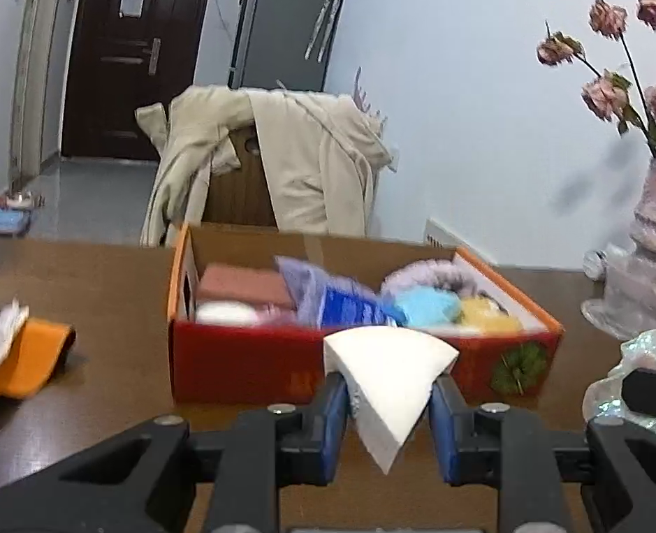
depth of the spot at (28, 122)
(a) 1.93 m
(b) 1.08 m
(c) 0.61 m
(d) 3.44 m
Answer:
d
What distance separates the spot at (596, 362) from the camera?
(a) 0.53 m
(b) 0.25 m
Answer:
a
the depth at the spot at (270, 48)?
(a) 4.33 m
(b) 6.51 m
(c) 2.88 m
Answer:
c
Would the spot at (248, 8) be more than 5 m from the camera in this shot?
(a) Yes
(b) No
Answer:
b
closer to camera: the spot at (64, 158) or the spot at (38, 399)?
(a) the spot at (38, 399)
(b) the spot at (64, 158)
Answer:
a
